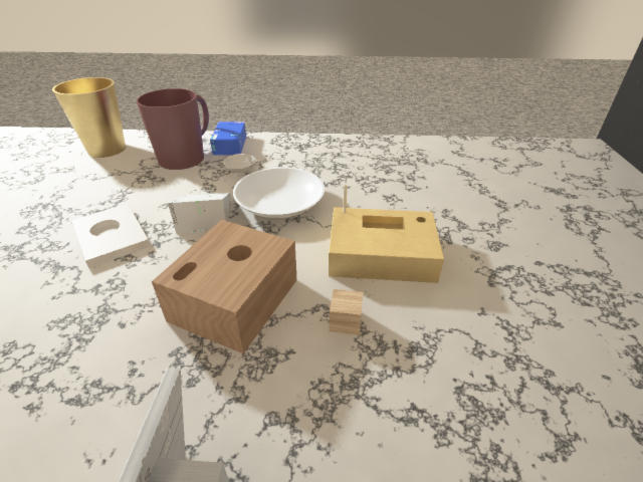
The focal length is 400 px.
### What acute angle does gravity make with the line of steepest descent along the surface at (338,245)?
Around 90 degrees

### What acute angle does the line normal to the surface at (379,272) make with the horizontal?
Around 0 degrees

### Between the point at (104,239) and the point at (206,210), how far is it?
Around 12.7 centimetres

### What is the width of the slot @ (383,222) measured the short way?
Around 2.6 centimetres

